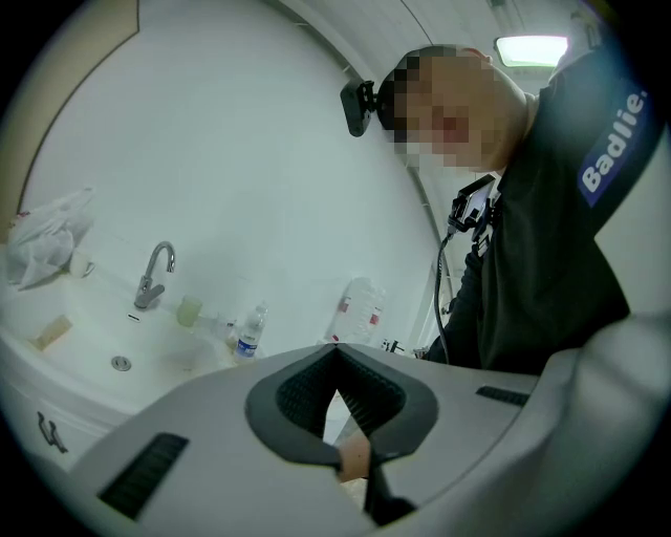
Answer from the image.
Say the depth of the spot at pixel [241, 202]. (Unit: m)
0.588 meters

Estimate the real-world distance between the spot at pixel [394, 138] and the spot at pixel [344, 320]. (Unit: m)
1.893 meters

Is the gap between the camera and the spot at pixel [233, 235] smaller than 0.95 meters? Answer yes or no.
yes

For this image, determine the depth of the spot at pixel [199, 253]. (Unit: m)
0.507 meters

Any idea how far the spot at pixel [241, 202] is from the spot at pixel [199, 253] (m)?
0.269 meters

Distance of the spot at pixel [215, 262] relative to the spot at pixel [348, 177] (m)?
0.943 meters

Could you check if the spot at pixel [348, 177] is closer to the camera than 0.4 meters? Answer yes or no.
no

